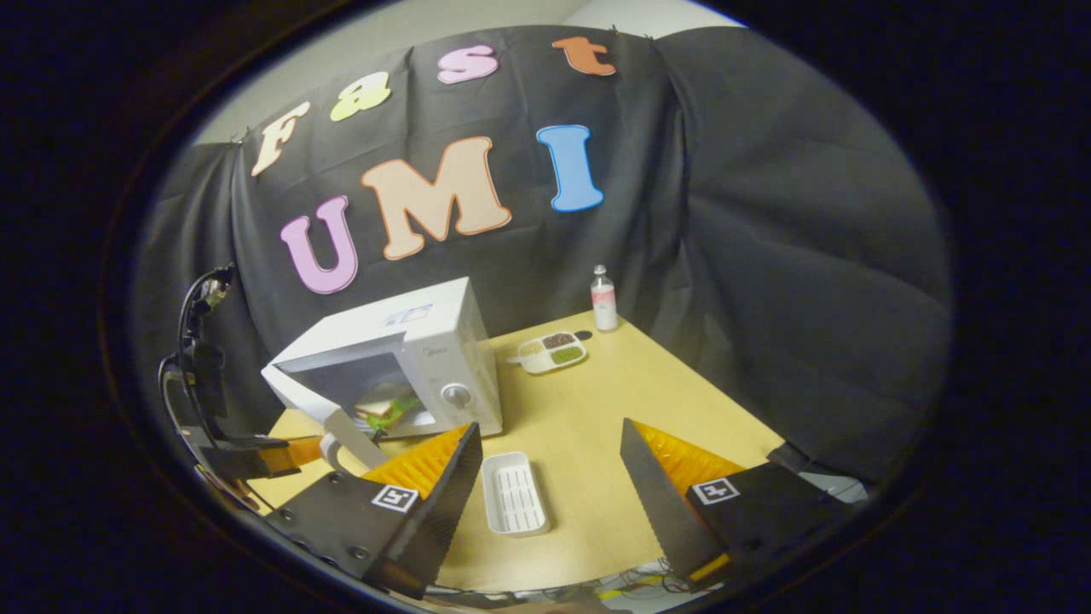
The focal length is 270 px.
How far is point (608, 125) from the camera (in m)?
0.600
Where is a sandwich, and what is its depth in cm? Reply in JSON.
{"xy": [384, 410], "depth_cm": 40.7}
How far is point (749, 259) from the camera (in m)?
0.568
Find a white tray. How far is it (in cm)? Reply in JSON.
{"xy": [514, 493], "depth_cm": 30.1}
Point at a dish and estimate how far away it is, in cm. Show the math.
Pixel: (551, 350)
Edge pixels: (511, 362), (582, 344)
Size in the image = √((582 - 511)² + (362 - 344)²) = 73 px
Actual size ≈ 17.9 cm
Distance from the camera = focal length × actual size / size in the image = 270 × 17.9 / 73 = 66.2 cm
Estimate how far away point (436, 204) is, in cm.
61.3
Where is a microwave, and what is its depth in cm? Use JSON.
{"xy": [410, 358], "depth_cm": 33.8}
